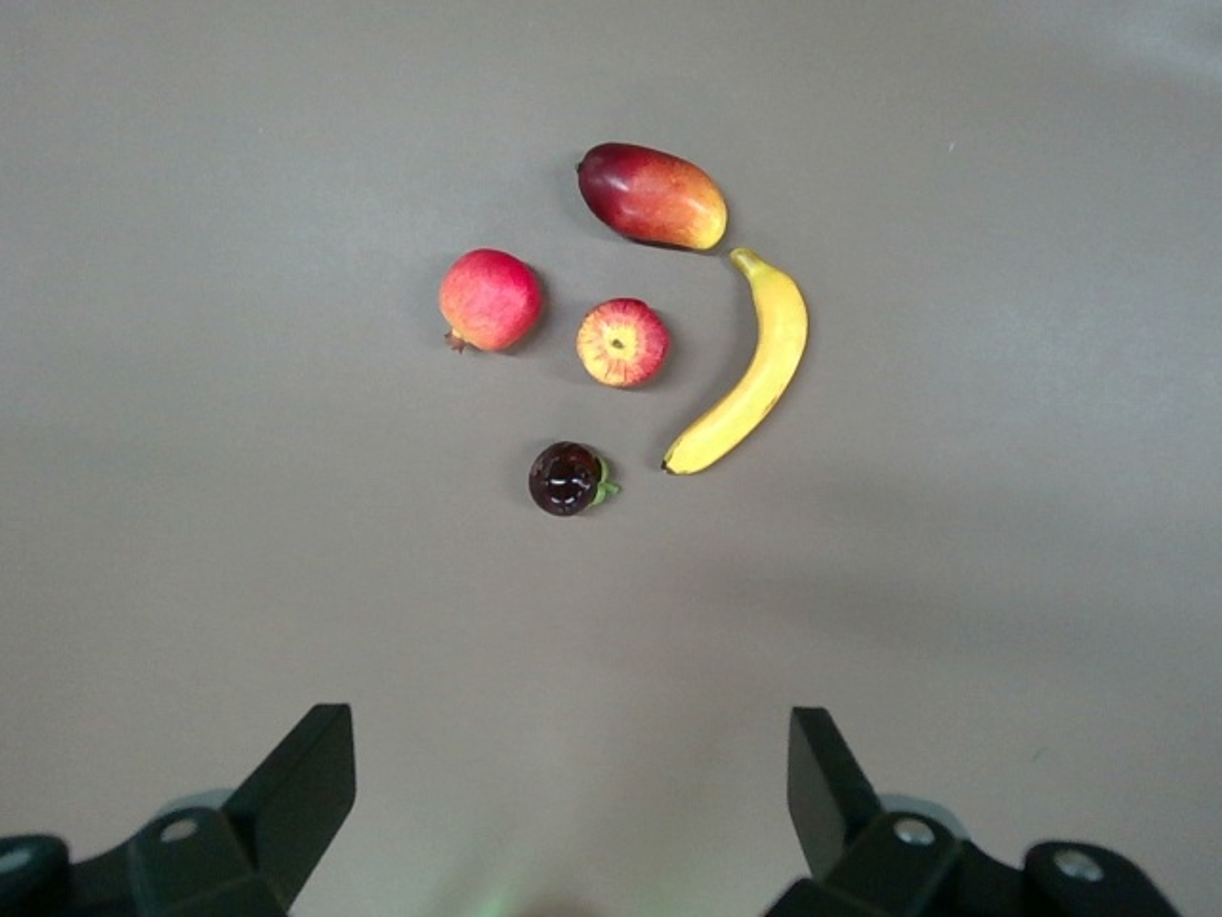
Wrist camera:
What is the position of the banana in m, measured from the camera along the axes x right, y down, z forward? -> 0.103, -0.048, 0.592
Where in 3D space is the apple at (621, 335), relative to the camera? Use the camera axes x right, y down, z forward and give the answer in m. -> 0.003, -0.100, 0.565
